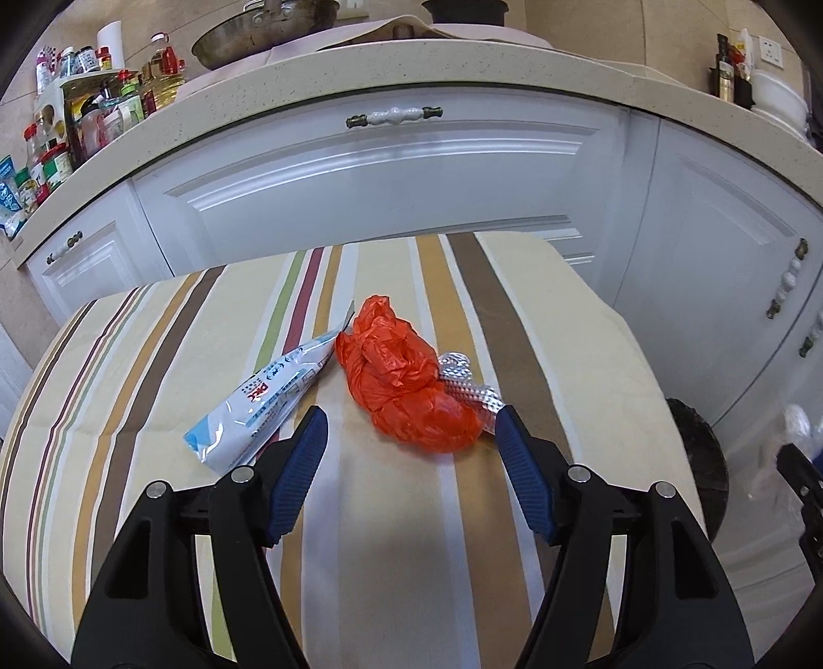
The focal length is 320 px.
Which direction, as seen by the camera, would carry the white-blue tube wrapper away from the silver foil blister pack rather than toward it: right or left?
left
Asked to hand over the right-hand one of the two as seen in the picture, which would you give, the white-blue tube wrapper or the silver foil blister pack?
the silver foil blister pack
